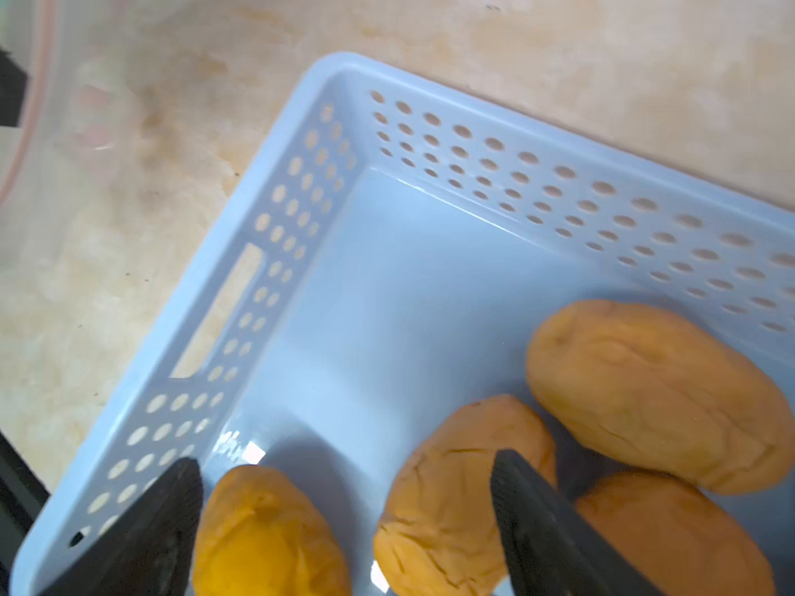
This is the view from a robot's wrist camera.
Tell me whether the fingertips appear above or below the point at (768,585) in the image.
above

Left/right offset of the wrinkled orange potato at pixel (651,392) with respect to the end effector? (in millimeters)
112 right

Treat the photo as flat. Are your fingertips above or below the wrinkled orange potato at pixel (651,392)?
below

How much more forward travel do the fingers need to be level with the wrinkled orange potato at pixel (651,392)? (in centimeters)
4.4

